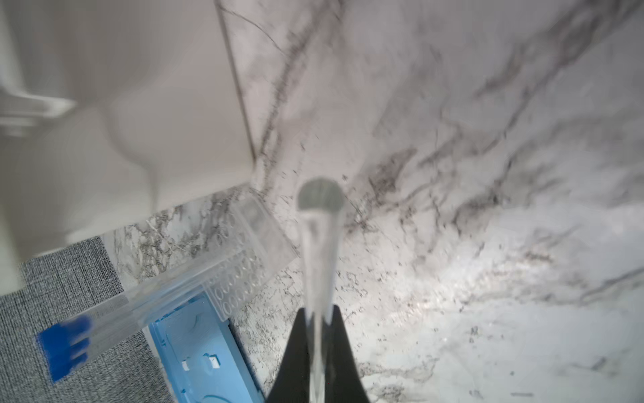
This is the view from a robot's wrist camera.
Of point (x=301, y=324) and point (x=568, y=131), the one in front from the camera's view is point (x=301, y=324).
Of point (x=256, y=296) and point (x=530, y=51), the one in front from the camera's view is point (x=530, y=51).
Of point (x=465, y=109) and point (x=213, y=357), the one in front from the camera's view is point (x=465, y=109).
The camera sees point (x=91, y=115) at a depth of 12.6 centimetres.
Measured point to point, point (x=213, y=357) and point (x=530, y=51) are 49.9 centimetres apart.
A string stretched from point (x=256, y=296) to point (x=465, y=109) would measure 27.8 centimetres.
